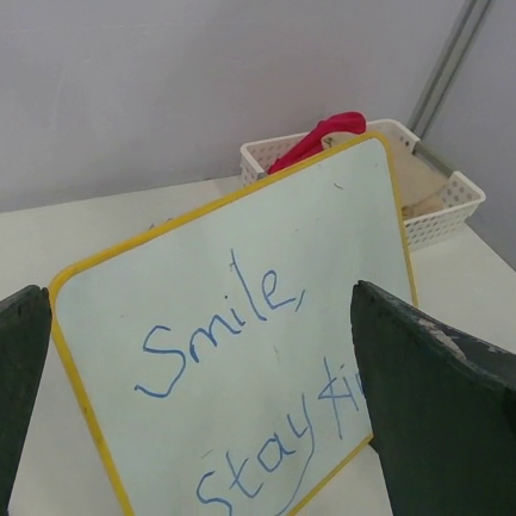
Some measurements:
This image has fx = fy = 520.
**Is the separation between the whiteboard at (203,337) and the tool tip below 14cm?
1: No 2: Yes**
1

